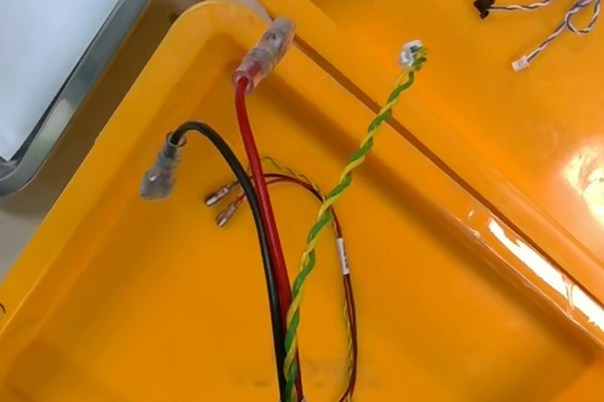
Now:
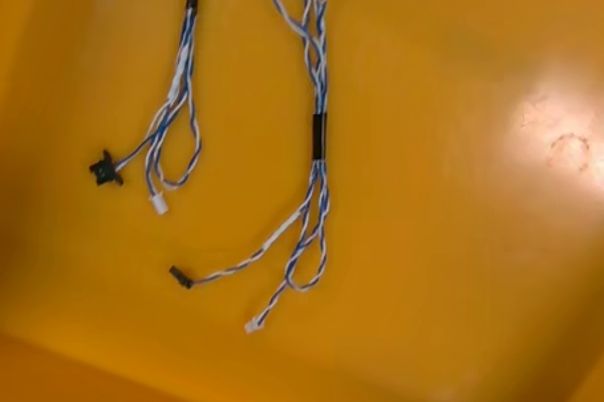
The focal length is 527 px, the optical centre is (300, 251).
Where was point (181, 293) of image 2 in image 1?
[473, 22]
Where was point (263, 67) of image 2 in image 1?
out of view
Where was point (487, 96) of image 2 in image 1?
out of view
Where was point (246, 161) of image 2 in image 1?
out of view
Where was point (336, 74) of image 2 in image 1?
out of view
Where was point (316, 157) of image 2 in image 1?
out of view
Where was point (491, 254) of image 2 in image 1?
out of view
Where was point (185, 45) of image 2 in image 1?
out of view
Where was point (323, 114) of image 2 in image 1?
out of view
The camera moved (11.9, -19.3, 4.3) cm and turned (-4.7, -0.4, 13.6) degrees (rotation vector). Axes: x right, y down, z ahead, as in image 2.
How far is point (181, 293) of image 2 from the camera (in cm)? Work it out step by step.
In image 1: (473, 22)
Lens distortion: small
Without the rotation = (473, 22) rotated by (4.7, 0.4, -13.6) degrees = (418, -69)
Shift in y = -69 - 293 = -362 px
Pixels from centre = -69 - 251 = -320 px
Depth = (focal length * move down - pixels from centre * move ahead) / shift = (527 * (-19.3) - (-320) * 4.3) / (-362) = (-10171.1 - (-1376)) / (-362) = -8795.1 / (-362) = 24.3 cm
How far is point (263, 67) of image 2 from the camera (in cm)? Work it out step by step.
In image 1: out of view, so can't triangulate
Depth ~ 21.0 cm
